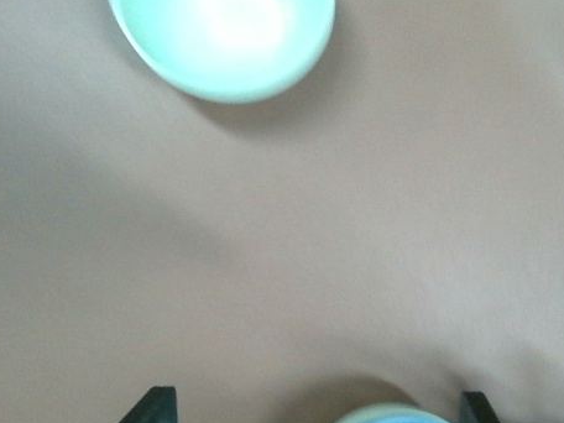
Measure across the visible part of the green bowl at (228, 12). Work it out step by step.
True span ≈ 13.1 cm
Edge pixels: (116, 17), (333, 17)
Span in the image = 333 - 116 = 217 px
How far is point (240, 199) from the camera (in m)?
0.356
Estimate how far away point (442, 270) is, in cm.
38.4
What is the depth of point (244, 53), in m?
0.341
